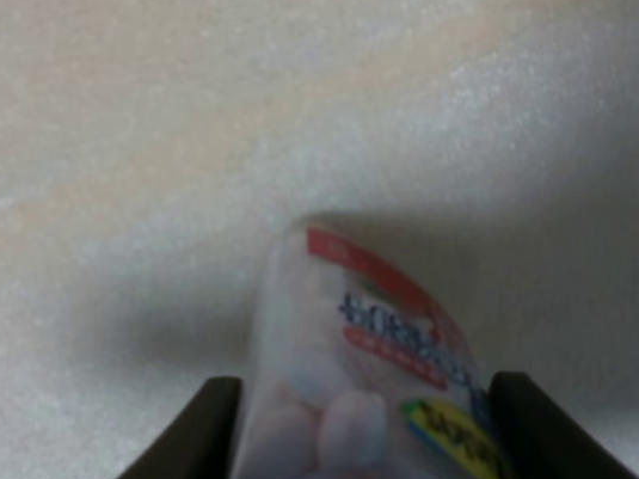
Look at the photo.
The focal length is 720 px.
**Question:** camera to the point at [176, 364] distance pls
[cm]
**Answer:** ~14.3cm

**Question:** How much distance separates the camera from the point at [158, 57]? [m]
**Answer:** ~0.120m

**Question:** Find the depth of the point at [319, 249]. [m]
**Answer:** ~0.114m

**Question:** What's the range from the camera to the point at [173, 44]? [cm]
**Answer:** ~12.0cm

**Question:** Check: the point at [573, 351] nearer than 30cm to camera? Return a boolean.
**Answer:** true

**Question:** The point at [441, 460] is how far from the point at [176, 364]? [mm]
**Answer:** ~71mm

